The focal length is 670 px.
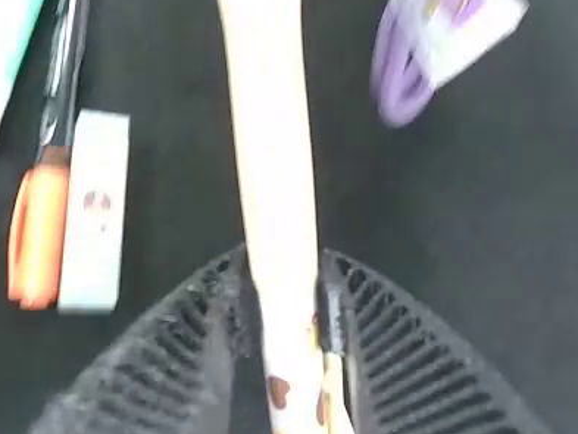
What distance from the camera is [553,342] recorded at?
270 mm

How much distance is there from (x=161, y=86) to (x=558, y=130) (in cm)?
18.0

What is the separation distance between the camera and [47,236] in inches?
8.44

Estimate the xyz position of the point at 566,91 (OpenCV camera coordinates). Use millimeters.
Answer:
(133, -60, 311)

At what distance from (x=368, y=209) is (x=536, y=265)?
0.255 feet

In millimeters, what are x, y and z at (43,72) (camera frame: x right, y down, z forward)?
(-87, -51, 242)

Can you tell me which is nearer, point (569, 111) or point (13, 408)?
point (13, 408)

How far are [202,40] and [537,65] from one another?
0.160 m

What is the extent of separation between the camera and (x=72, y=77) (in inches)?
9.47

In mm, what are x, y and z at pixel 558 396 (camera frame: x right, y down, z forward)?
(107, 71, 263)

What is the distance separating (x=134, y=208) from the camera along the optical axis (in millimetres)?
240

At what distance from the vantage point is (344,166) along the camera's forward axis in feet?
0.877

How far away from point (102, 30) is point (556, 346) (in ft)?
0.716

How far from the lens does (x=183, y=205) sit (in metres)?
0.244

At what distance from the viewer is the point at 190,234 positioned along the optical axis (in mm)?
242

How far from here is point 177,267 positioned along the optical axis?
0.237 m

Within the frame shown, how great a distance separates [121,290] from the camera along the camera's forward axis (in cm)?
23.1

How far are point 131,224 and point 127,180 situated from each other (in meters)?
0.016

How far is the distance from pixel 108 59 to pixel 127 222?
2.49 inches
